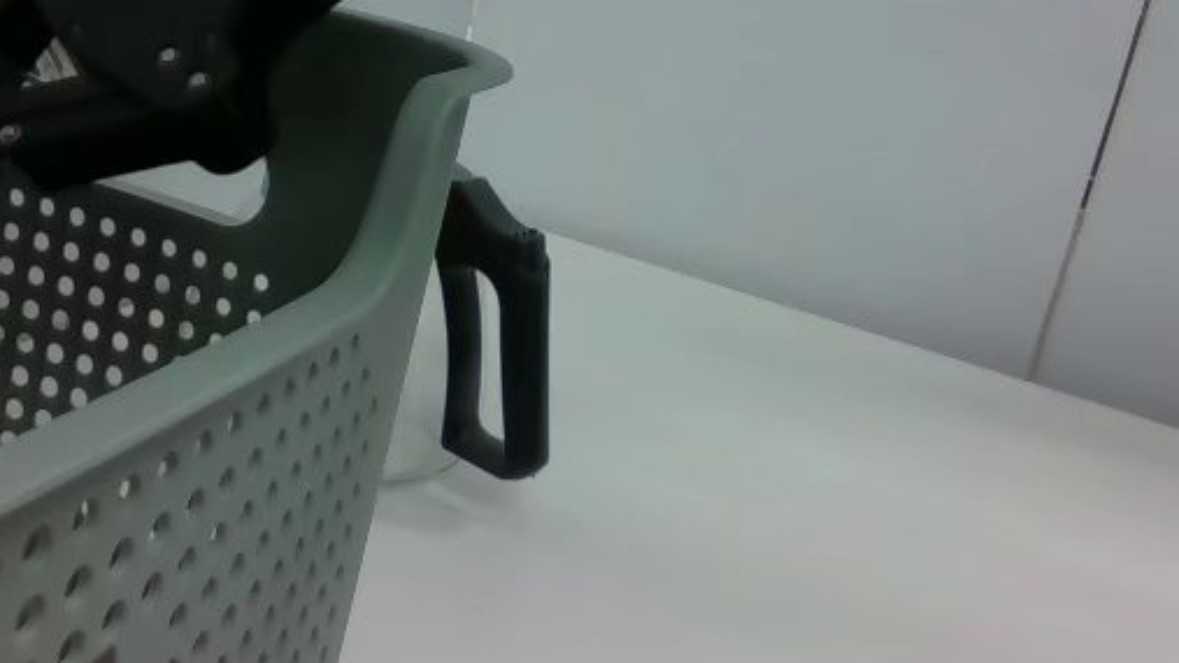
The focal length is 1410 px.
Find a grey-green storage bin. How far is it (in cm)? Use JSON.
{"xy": [140, 559], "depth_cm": 21.2}
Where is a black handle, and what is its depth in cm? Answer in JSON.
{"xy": [484, 240], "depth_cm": 50.4}
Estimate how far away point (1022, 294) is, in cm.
84.4
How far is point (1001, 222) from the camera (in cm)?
84.3
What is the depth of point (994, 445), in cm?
70.3
